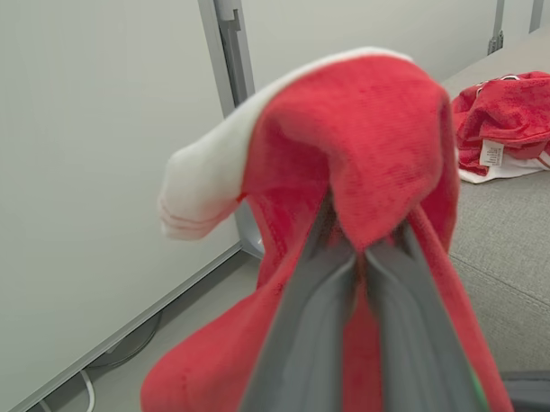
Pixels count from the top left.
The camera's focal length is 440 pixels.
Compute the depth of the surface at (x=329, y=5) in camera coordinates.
roughly 815 mm
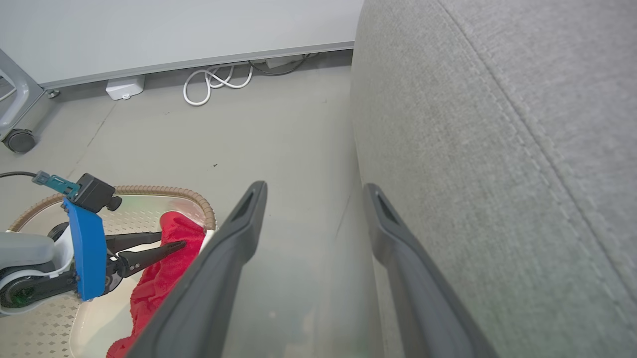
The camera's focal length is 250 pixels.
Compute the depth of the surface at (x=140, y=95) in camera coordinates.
roughly 691 mm
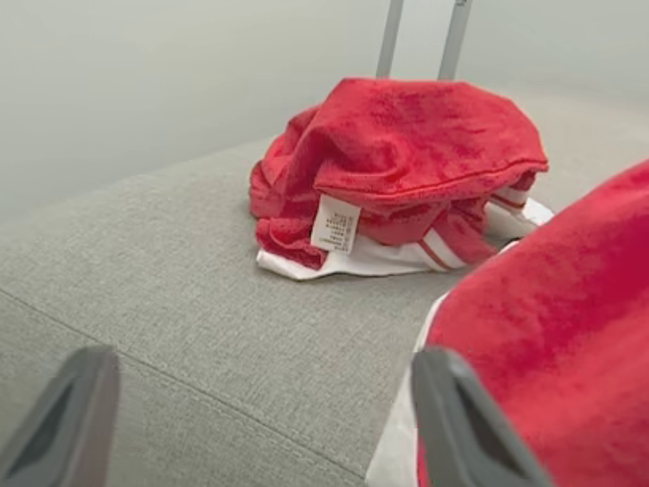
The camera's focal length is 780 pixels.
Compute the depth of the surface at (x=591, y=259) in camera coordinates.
roughly 217 mm
